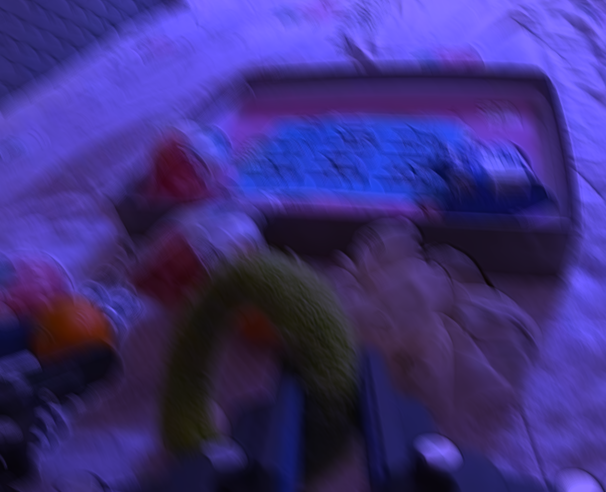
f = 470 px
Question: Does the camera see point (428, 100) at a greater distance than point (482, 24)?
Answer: no

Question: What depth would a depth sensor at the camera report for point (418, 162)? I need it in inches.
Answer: roughly 12.8 inches

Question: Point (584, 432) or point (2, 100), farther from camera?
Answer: point (2, 100)

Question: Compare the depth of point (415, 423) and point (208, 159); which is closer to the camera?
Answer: point (415, 423)

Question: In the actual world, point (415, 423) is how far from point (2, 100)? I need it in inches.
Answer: roughly 36.5 inches

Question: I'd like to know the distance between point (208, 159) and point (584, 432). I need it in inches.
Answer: roughly 11.3 inches

